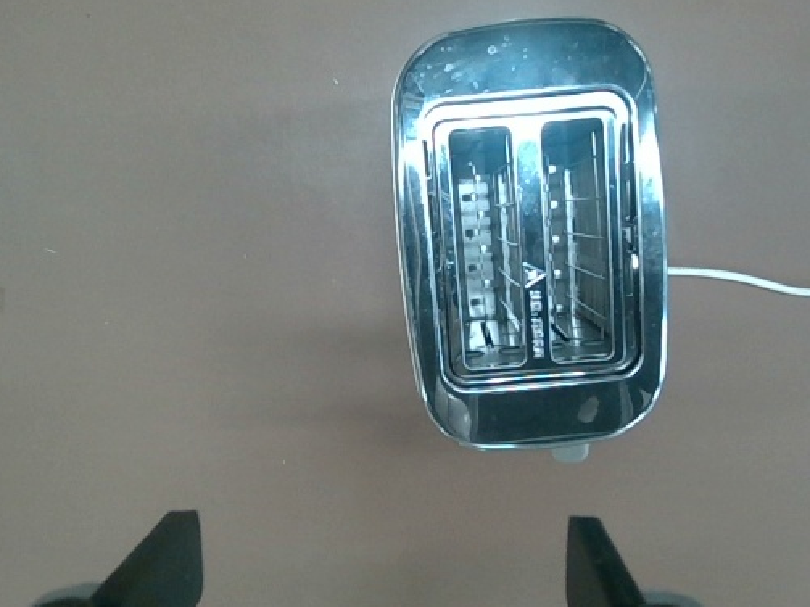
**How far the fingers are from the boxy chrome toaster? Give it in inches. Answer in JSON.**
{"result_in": 9.7}

